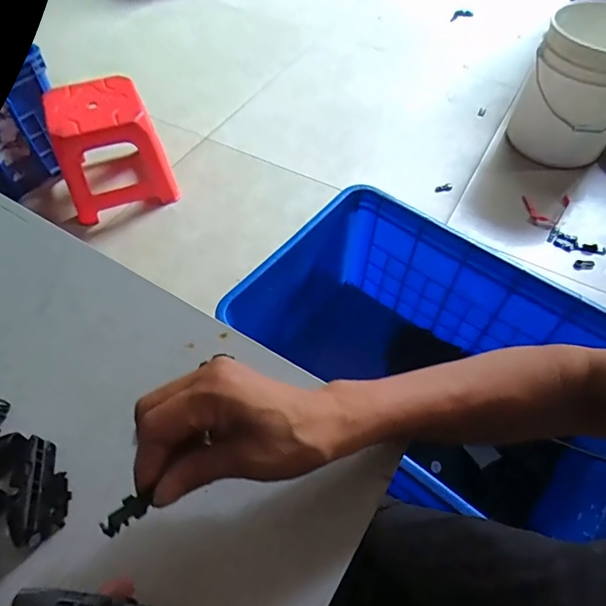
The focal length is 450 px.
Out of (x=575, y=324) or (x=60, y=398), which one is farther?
(x=575, y=324)

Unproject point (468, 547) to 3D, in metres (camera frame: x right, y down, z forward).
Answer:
(0.136, 0.201, 0.372)

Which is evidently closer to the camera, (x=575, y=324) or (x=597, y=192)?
(x=575, y=324)

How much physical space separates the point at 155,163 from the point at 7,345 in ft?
3.101

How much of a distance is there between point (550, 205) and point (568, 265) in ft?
0.781

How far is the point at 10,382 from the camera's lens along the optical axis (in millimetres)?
362

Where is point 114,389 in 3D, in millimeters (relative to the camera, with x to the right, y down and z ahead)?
(-148, 68, 356)

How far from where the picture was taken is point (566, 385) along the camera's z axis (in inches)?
12.43

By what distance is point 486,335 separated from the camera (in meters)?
0.900

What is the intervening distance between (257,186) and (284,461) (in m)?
1.146

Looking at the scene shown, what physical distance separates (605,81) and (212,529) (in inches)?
53.41

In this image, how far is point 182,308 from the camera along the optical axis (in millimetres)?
401

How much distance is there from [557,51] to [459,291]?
0.839 m

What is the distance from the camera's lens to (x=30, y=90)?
1.205 meters

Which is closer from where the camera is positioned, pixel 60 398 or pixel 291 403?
pixel 291 403

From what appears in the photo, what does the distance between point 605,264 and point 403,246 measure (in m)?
0.646

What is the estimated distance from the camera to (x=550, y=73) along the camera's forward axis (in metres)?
1.250

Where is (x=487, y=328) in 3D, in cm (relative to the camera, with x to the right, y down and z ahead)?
(36.1, 5.0, 88.8)

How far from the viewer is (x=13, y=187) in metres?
1.299

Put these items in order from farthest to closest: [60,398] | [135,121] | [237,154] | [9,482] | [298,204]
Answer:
[237,154] → [298,204] → [135,121] → [60,398] → [9,482]

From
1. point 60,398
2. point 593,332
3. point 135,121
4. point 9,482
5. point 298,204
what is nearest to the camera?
point 9,482

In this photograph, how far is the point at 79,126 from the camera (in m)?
1.111

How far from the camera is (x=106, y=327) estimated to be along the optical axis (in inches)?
15.06
